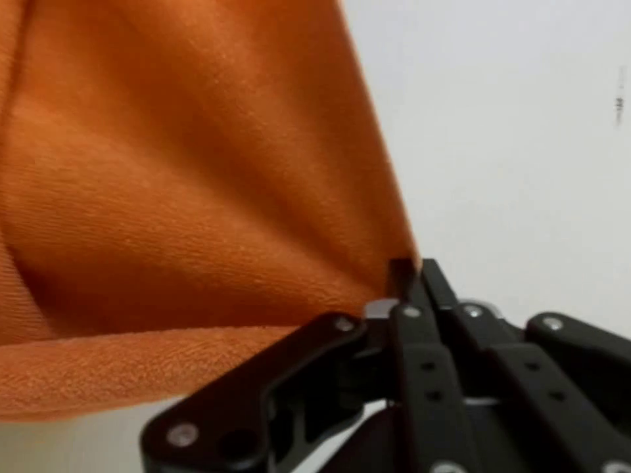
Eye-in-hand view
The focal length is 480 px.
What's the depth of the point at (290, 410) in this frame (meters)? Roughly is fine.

0.10 meters

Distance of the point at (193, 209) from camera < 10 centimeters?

nope

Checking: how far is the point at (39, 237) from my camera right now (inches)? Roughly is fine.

7 inches

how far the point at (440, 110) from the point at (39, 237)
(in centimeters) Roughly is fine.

24 centimeters

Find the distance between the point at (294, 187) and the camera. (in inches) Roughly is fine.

7 inches

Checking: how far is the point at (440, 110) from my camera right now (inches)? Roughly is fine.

13 inches

